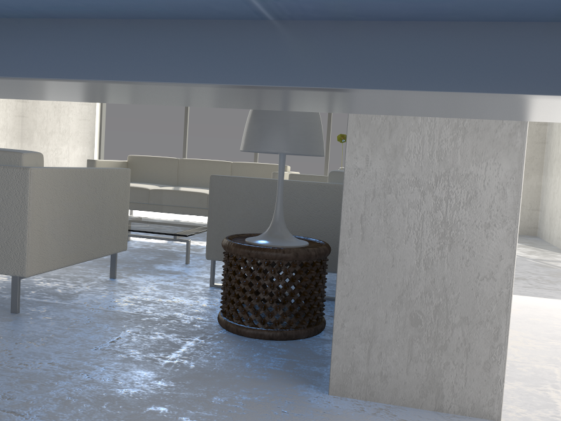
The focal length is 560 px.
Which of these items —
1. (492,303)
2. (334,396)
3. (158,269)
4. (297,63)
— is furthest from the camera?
(158,269)

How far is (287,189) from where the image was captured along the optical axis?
2.80 metres

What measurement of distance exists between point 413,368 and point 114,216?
5.91 ft

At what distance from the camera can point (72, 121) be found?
314 inches

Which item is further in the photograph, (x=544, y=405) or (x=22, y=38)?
(x=544, y=405)

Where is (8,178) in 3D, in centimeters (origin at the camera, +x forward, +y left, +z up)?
(225, 108, 13)

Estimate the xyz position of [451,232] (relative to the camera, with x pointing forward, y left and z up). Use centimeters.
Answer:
(156, -48, -6)

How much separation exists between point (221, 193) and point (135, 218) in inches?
63.0

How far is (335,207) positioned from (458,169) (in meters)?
1.22

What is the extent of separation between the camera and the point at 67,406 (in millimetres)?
1508

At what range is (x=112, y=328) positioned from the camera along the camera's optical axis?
86.2 inches

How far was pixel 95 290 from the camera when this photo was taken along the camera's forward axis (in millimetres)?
2770

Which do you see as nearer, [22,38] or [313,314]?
[22,38]

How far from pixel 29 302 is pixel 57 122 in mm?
6141

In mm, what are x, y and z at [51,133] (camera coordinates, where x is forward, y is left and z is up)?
(8064, 3257, 1097)

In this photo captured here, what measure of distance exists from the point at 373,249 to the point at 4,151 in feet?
5.28

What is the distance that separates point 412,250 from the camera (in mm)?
1592

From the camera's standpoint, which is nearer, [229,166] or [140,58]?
[140,58]

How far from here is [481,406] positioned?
158 cm

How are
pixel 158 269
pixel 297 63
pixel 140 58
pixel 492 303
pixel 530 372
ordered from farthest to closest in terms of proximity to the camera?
pixel 158 269
pixel 530 372
pixel 492 303
pixel 140 58
pixel 297 63

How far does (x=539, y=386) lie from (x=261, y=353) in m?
0.93

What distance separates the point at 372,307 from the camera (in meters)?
1.63

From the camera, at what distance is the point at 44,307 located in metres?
2.41
